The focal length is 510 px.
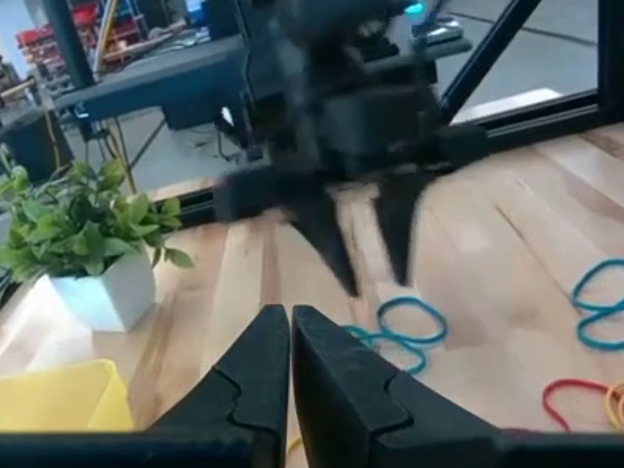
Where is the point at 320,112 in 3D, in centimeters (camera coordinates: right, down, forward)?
(0.4, -7.4, 31.5)

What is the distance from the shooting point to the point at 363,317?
15.55 inches

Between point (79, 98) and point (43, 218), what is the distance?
2.268 feet

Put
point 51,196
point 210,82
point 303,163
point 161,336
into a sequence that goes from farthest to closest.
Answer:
point 210,82 → point 161,336 → point 51,196 → point 303,163

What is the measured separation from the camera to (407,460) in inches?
2.03

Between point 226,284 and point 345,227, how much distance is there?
0.446 ft

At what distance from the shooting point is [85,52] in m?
0.974

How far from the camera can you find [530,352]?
0.331 metres

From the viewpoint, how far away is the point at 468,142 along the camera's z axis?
361 millimetres

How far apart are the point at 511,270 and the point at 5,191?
0.407m

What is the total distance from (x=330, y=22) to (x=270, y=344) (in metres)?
0.234

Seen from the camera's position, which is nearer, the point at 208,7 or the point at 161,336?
the point at 161,336

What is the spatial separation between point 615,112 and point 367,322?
0.399 meters

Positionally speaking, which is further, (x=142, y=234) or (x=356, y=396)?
(x=142, y=234)

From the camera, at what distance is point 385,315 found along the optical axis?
0.392 m

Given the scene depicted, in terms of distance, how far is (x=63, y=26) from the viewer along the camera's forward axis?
0.926 meters

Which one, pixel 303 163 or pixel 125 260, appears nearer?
pixel 303 163

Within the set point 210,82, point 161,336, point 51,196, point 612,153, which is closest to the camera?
point 51,196

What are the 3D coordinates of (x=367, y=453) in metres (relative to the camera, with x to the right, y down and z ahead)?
(0.006, 0.026, 0.061)

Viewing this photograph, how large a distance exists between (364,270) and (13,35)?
165.13 inches

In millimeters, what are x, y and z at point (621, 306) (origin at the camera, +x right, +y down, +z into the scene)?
(191, 45, 345)

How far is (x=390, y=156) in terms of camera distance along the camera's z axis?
0.300 meters

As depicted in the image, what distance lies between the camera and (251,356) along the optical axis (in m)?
0.079
